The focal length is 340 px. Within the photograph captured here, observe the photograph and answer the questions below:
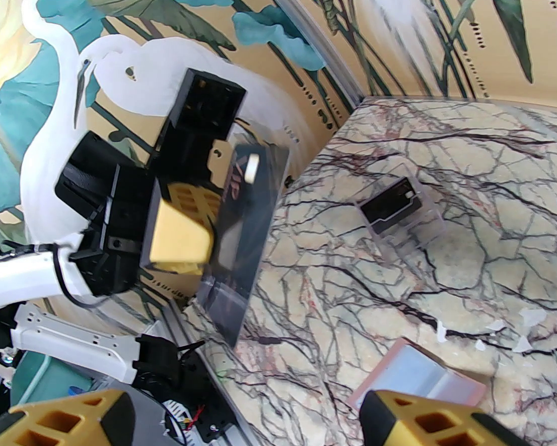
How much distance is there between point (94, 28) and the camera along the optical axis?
1.766ft

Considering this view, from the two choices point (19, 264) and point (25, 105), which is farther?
point (25, 105)

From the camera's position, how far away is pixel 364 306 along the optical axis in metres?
0.457

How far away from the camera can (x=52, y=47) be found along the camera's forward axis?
0.502m

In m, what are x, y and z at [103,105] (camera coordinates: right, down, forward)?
(-0.356, -0.243, 0.599)

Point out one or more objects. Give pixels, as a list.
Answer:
- small clear plastic box [397, 207]

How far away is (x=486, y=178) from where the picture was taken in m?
0.445

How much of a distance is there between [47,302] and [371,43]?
976 millimetres

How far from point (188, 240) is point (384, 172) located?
51.6cm

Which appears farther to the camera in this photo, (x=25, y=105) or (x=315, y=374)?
(x=25, y=105)

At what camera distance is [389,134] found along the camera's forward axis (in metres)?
0.673

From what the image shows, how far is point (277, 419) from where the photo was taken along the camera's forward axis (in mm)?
411

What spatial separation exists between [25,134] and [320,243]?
632mm

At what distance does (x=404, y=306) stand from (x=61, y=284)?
41.3 cm

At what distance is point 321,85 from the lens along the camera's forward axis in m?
0.843

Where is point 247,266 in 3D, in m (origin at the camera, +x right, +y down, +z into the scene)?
(-0.013, 0.018, 0.140)

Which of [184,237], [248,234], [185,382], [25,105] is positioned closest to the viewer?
[248,234]

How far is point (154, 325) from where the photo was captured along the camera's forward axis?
2.485ft
